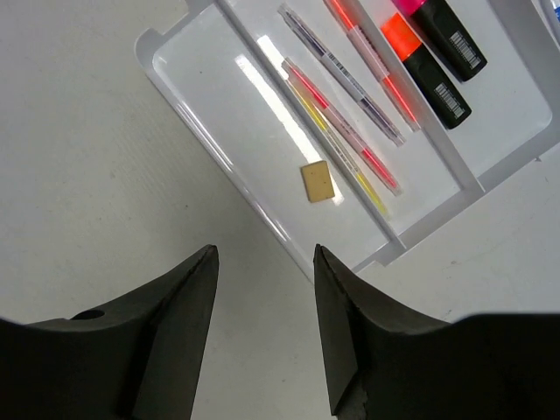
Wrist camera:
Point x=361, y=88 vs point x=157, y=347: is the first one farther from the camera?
Yes.

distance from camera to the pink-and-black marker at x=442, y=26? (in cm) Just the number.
27.3

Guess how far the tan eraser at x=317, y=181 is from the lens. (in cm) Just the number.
29.8

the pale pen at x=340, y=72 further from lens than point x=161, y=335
Yes.

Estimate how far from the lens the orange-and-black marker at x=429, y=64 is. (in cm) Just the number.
27.8

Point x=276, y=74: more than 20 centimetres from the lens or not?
Yes.

